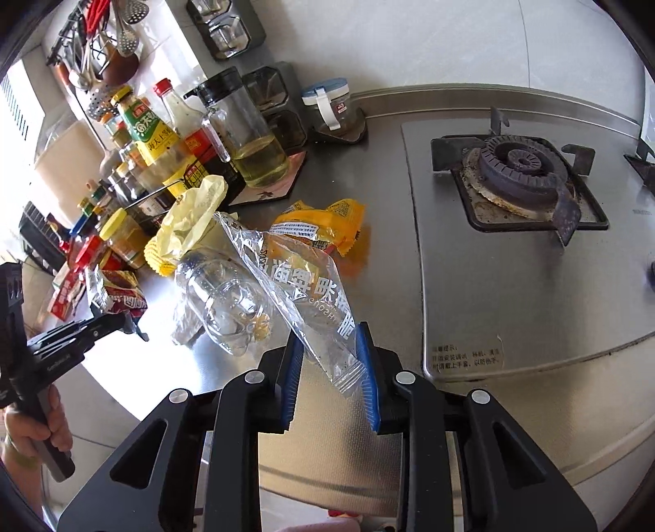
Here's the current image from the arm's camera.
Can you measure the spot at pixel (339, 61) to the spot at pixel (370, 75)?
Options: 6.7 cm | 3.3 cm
6.7 cm

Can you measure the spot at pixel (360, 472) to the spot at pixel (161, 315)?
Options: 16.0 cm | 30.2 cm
30.2 cm

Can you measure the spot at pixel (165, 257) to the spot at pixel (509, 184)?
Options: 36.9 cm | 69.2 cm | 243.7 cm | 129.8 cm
36.9 cm

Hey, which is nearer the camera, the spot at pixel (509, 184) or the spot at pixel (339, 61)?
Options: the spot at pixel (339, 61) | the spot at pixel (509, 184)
the spot at pixel (509, 184)

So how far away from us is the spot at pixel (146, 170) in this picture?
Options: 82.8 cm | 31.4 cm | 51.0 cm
31.4 cm

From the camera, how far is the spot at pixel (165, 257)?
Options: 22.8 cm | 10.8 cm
22.8 cm

